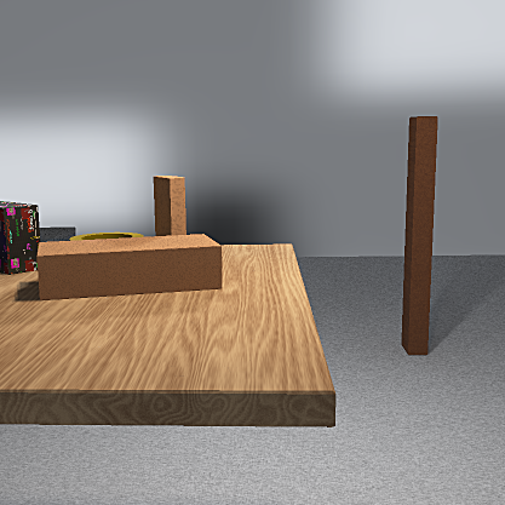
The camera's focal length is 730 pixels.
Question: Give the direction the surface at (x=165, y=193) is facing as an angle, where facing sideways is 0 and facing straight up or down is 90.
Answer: 0 deg

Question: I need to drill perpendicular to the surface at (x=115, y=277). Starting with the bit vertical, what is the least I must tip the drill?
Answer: 90 deg

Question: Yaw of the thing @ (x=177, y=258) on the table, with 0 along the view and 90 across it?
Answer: 75 deg

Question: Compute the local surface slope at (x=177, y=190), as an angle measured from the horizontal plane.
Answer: 90 deg

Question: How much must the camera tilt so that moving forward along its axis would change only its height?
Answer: 81 deg

